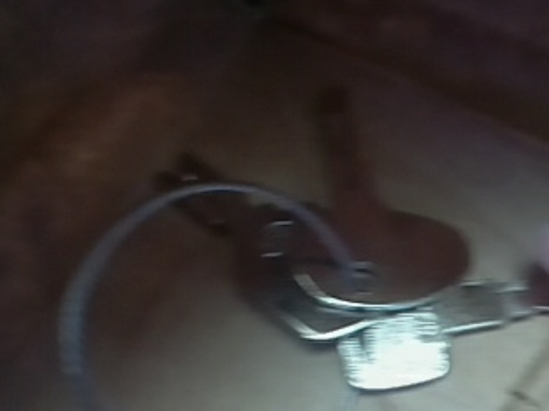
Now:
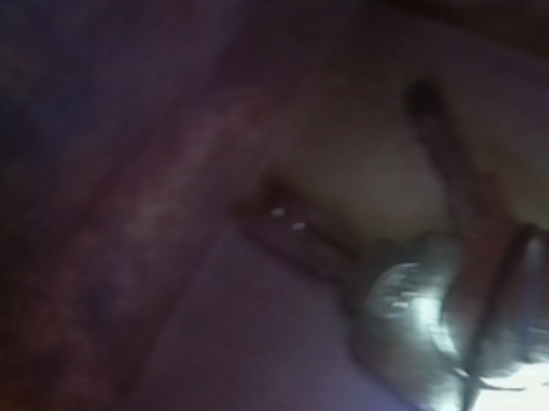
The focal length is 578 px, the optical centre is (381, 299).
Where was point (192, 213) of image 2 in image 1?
[116, 162]
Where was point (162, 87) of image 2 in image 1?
[105, 60]
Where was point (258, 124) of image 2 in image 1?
[173, 102]
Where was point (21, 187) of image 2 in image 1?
out of view
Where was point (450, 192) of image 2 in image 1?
[316, 160]
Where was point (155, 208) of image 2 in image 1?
[89, 153]
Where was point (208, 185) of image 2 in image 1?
[130, 142]
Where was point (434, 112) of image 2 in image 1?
[307, 103]
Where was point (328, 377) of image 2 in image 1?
[217, 289]
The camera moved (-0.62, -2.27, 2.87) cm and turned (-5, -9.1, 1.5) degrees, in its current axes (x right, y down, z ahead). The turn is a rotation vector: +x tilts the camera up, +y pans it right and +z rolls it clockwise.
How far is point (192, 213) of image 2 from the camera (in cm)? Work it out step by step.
Match in image 1: (116, 162)
Lens distortion: small
With the camera's turn undone = (116, 162) rotated by (5, 9.1, -1.5) degrees = (212, 123)
Parallax in y = 123 - 213 = -90 px
Pixels from centre = 123 - 299 = -176 px
Depth = (focal length × move down - pixels from centre × move ahead) / parallax = (578 × (-2.27) - (-176) × 2.87) / (-90) = (-1312.06 - (-505.12)) / (-90) = -806.94 / (-90) = 9.0 cm
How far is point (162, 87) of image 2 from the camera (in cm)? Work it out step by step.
Match in image 1: (105, 60)
Lens distortion: too large to triangulate
Depth by eye ≈ 7.1 cm
